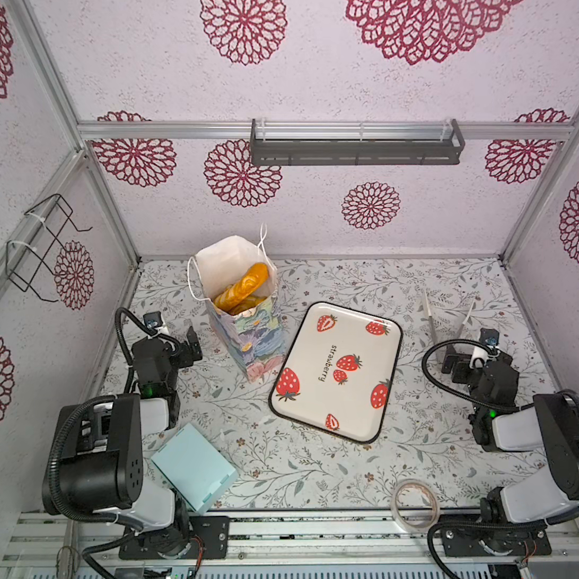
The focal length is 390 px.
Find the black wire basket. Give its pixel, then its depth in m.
(34, 272), 0.761 m
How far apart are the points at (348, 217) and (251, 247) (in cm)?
39.8
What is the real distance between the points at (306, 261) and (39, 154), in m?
0.723
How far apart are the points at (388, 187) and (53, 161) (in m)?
0.831
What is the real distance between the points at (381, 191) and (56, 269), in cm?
84.6
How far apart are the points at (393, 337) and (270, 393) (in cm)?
35.9
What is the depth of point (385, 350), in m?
1.021
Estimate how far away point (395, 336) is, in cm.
105.2
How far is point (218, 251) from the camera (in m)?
0.906
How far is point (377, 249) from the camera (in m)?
1.280
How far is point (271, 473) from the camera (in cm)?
84.0
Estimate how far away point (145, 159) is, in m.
1.024
